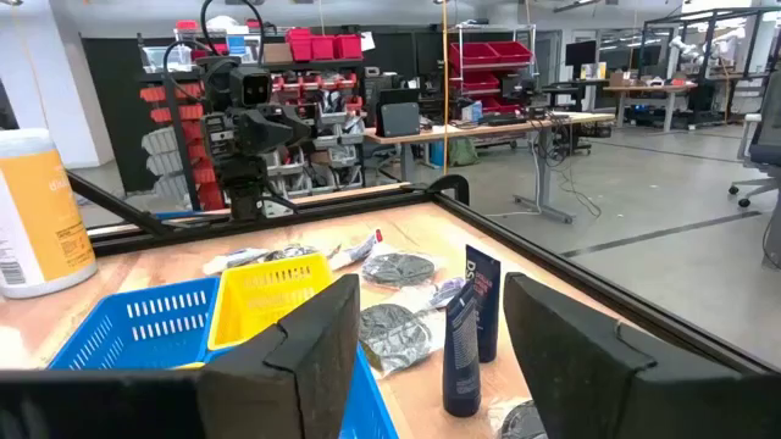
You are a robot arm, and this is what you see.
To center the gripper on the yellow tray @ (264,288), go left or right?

Left.

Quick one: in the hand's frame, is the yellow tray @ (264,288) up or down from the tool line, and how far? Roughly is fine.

Down: 17 cm.

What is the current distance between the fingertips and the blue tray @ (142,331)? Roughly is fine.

41 cm.

